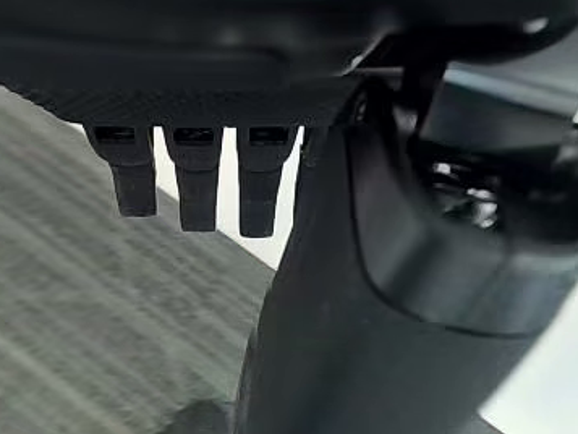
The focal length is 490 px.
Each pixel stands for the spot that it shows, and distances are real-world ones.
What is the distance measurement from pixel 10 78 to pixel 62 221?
0.589 meters

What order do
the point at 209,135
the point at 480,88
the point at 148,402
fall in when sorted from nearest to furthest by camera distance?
the point at 480,88, the point at 209,135, the point at 148,402

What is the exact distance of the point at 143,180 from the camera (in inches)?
5.82

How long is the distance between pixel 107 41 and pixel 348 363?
50 mm

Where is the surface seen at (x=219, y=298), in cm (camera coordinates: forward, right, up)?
(61.0, -8.8, -10.2)

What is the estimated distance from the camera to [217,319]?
23.76 inches

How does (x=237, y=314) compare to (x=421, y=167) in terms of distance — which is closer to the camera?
(x=421, y=167)

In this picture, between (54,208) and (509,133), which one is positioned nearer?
(509,133)

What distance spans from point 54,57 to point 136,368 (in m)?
0.570

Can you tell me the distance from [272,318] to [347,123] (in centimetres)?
3.2

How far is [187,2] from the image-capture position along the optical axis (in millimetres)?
51

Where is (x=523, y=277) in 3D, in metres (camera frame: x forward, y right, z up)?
(0.056, 0.025, -0.006)

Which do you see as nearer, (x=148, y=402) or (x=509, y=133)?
(x=509, y=133)

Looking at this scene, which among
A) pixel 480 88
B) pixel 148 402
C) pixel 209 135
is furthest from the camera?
pixel 148 402

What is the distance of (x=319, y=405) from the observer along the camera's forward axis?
73 millimetres

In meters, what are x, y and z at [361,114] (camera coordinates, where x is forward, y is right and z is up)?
(0.066, 0.009, 0.013)

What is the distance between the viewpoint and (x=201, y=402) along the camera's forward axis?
57.3 cm

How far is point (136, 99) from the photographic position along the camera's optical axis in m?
0.086

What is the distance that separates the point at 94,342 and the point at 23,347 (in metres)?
0.081

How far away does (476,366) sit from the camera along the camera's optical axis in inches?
2.48

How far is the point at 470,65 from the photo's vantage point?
56 mm

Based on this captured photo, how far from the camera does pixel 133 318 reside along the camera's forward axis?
584 mm
